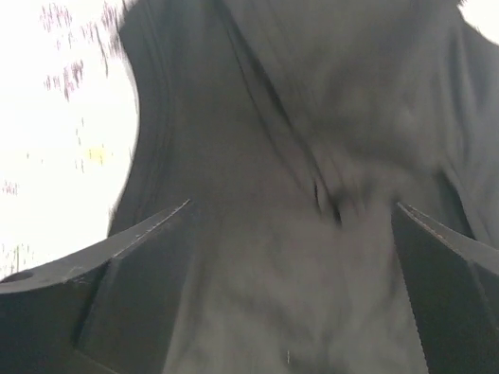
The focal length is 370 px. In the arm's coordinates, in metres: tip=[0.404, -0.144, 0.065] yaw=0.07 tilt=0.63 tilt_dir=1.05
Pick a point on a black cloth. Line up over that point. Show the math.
Black cloth: pixel (318, 84)
Where the gripper would land: (258, 170)
Error right in the image ≈ 0.030 m
Error up in the image ≈ 0.043 m
Image right, in the arm's axes = (cos(yaw), sin(yaw)) = (cos(0.07), sin(0.07)) = (0.998, 0.070)
Image up, in the arm's axes = (-sin(yaw), cos(yaw)) = (-0.070, 0.998)
Move = error right × image right + error up × image up = 0.030 × (0.998, 0.070) + 0.043 × (-0.070, 0.998) = (0.027, 0.045) m
New position = tip + move = (0.404, -0.144) + (0.027, 0.045) = (0.431, -0.099) m
Distance to move = √(0.027² + 0.045²) = 0.052 m
Already lined up (within 0.02 m)? 0.052 ≥ 0.02, so no
